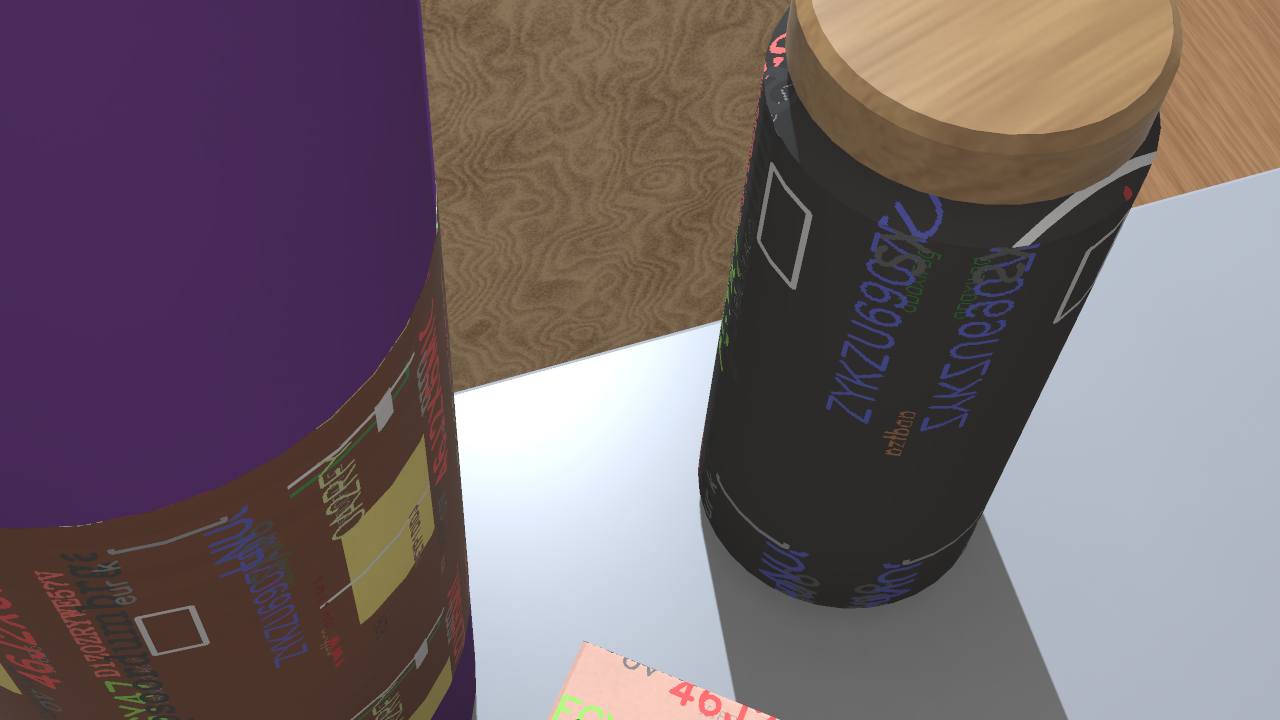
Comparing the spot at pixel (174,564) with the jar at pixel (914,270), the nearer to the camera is the spot at pixel (174,564).
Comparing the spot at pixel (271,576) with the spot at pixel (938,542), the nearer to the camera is the spot at pixel (271,576).
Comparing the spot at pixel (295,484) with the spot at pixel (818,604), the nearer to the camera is the spot at pixel (295,484).
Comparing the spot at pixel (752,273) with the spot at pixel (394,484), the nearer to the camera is the spot at pixel (394,484).
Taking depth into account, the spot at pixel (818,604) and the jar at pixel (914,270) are twelve centimetres apart.
